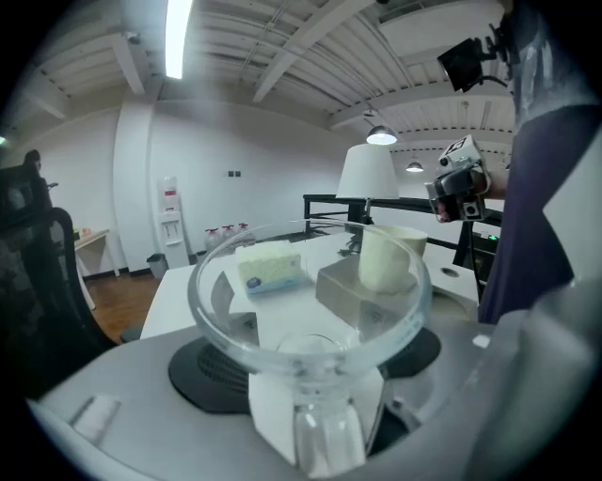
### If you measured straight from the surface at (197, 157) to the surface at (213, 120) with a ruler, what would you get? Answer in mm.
674 mm.

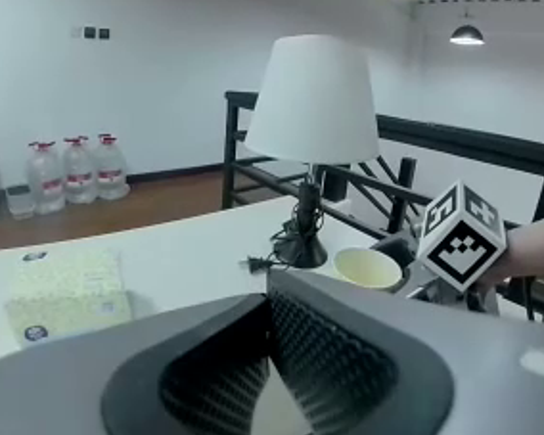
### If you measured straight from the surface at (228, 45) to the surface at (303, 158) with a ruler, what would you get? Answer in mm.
2763 mm.

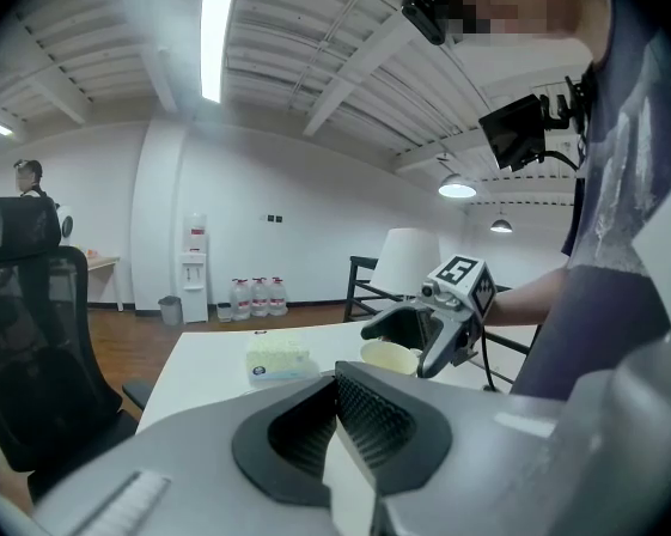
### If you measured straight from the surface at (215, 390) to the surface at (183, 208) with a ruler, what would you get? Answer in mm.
2591 mm.

